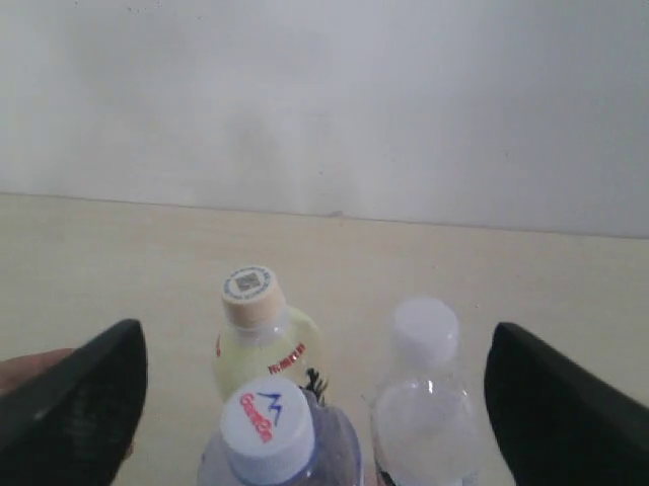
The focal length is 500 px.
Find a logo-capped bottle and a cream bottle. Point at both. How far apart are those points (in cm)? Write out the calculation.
Logo-capped bottle: pixel (265, 424), depth ≈ 17.3 cm
Cream bottle: pixel (269, 355), depth ≈ 26.0 cm
Difference in the image plane ≈ 0.8 cm
Depth difference = 26.0 − 17.3 = 8.7 cm
Total distance = √(difference in the image plane² + depth difference²) = √(0.8² + 8.7²) = 8.7 cm
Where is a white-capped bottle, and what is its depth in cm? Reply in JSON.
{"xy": [424, 334], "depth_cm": 23.1}
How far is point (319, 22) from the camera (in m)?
0.545
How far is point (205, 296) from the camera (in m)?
0.598
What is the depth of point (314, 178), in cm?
67.7
